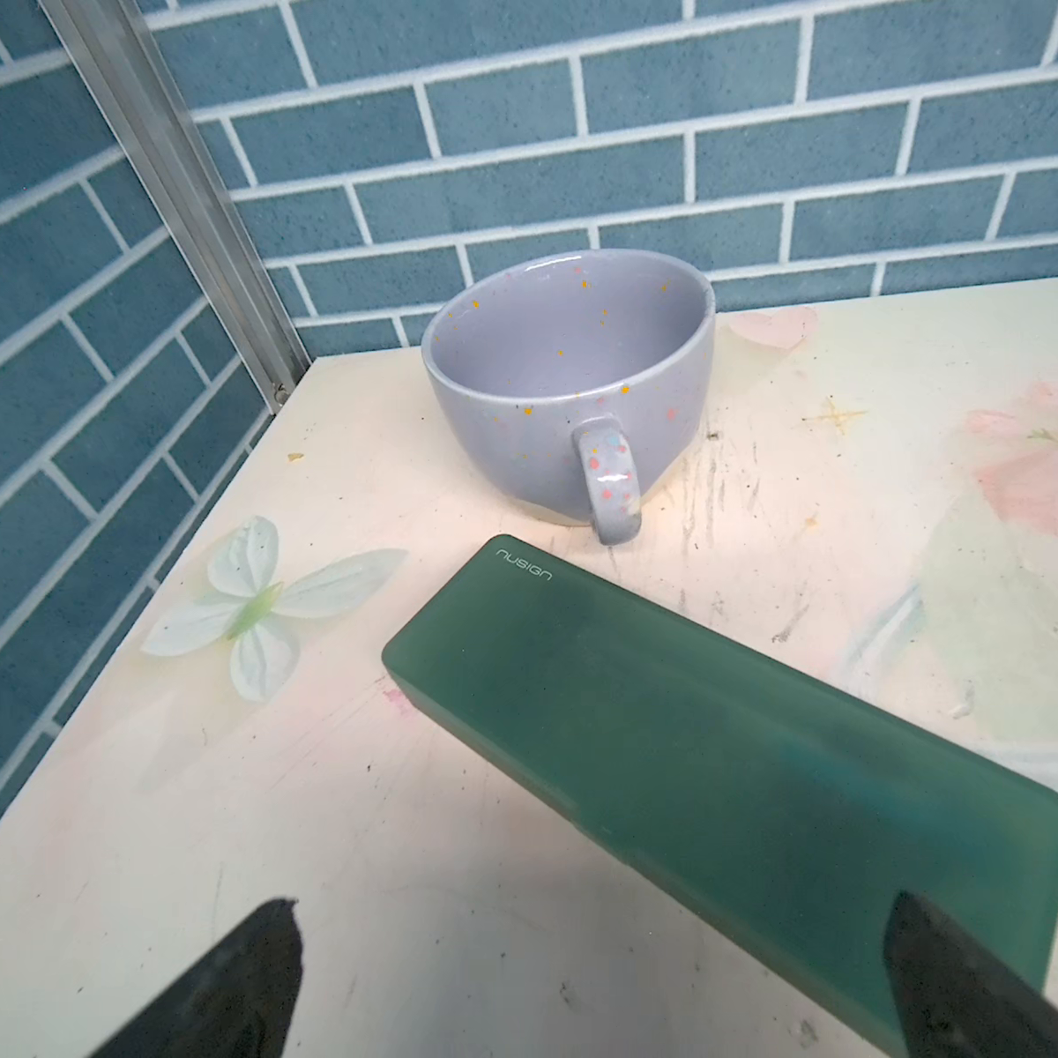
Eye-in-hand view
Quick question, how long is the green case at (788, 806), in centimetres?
I make the green case at (788, 806) about 20.8 centimetres.
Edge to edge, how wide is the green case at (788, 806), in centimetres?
My estimate is 7.4 centimetres.
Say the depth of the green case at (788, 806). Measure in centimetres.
It's roughly 16.7 centimetres from the lens.
